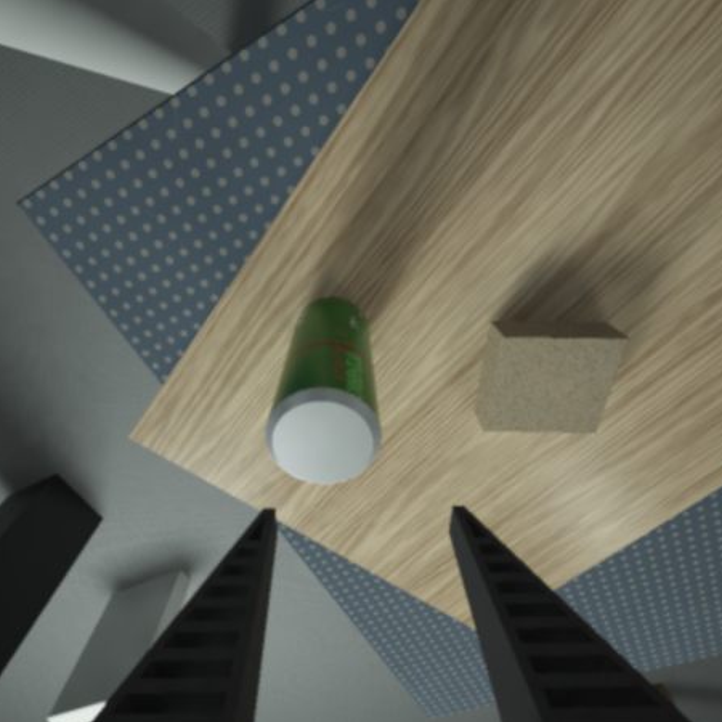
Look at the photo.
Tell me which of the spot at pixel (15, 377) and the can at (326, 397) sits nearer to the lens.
the can at (326, 397)
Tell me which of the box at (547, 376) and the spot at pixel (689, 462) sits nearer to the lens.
the box at (547, 376)
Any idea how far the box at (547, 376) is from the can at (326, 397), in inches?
7.2 in
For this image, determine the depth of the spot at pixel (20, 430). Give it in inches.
51.1 in
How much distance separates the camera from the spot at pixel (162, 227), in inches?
10.8 in
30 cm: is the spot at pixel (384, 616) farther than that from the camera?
yes
